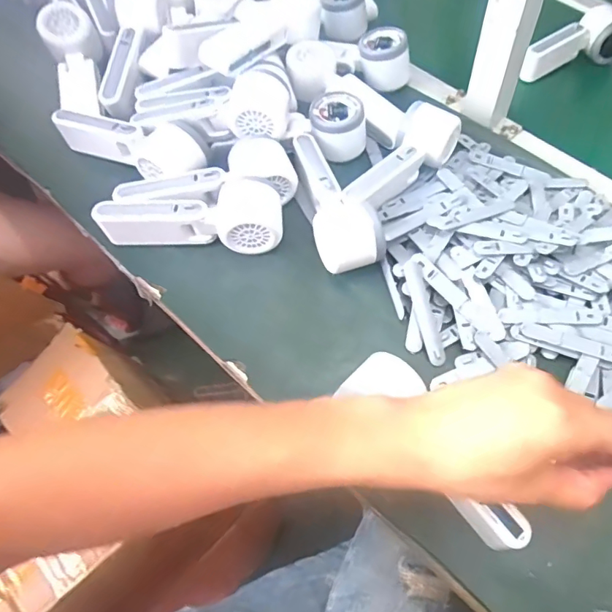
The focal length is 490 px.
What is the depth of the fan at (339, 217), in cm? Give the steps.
Edges: (308, 133), (361, 267)
True size: about 14.1 cm
Apparent size = sqrt((361 - 308)^2 + (267 - 133)^2) = 144 px
Depth = focal length * true size / apparent size = 490 * 14.1 / 144 = 48.0 cm
